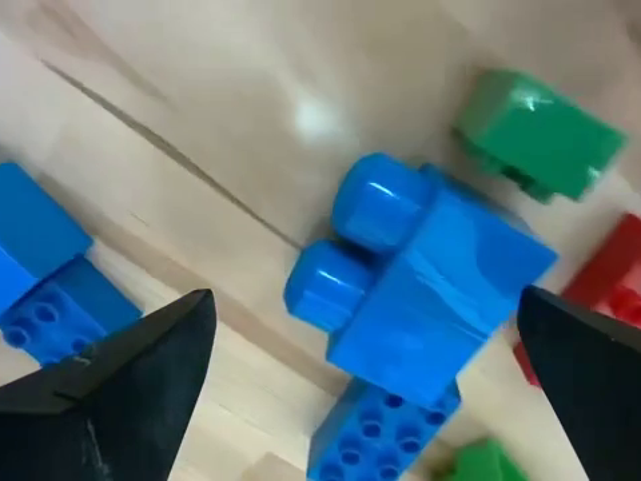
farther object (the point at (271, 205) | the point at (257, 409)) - The point at (257, 409).
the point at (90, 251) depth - 16cm.
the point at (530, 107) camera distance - 10cm.
